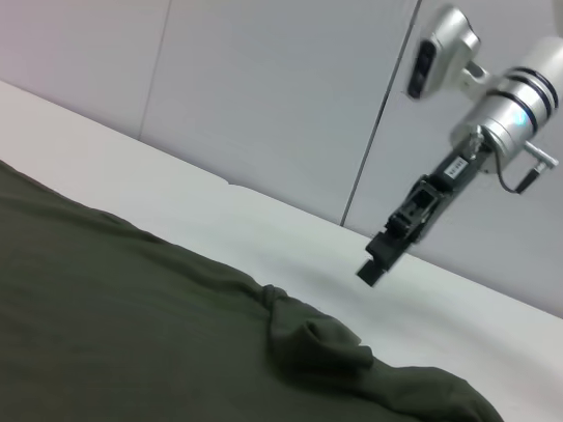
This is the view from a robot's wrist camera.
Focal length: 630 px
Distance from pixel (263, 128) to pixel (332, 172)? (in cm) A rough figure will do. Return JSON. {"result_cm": 12}
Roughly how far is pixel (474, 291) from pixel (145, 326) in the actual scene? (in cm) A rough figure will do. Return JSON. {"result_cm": 48}
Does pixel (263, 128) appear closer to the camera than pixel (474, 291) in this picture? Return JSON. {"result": false}
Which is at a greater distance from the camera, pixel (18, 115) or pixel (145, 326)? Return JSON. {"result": "pixel (18, 115)"}
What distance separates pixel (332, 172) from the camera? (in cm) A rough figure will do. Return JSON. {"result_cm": 91}
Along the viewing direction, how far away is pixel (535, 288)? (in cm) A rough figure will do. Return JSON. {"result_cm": 83}
